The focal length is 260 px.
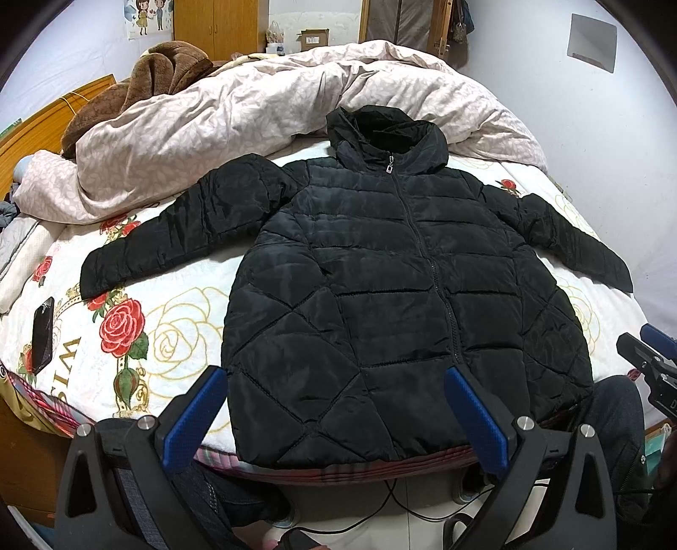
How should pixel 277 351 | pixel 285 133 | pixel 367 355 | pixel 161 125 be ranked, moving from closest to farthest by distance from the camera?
pixel 277 351
pixel 367 355
pixel 161 125
pixel 285 133

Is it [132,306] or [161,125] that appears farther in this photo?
[161,125]

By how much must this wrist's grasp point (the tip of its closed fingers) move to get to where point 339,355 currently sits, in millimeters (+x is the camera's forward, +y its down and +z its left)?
(128, 31, -4)

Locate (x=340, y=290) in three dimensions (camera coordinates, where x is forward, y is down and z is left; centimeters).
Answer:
(30.1, 0.0, -0.6)

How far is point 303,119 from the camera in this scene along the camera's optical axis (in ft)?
1.793

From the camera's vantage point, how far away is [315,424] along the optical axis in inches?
8.06

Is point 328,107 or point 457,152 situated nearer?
point 328,107

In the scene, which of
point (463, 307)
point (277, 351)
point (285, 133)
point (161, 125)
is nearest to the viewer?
point (277, 351)

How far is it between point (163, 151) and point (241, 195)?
241 mm

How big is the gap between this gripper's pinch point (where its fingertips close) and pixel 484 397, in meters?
0.076

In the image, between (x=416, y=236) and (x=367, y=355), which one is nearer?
(x=367, y=355)

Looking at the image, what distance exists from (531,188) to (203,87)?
88.5 centimetres

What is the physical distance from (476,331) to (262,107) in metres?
0.594

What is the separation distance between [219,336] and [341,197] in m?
0.287

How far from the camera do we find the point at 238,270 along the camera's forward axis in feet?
0.959

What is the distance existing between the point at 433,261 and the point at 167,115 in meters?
0.577

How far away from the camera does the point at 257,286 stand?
27.7cm

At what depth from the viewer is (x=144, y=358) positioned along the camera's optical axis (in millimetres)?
254

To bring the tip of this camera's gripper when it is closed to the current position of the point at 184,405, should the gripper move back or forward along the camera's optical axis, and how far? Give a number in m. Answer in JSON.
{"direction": "back", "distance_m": 0.053}

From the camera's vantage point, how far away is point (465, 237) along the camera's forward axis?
1.227 ft

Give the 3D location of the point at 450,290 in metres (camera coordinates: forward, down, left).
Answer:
(0.307, 0.000, -0.146)

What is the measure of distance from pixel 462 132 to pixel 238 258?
70.3cm

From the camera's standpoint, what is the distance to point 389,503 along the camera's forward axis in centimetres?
45.5

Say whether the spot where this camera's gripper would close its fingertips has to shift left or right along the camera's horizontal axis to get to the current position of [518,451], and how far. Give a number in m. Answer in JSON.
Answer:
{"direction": "right", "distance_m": 0.055}

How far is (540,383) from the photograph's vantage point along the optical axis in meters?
0.237

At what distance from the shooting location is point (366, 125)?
0.573 meters

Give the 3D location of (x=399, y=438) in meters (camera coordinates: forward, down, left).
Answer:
(0.210, 0.140, -0.060)
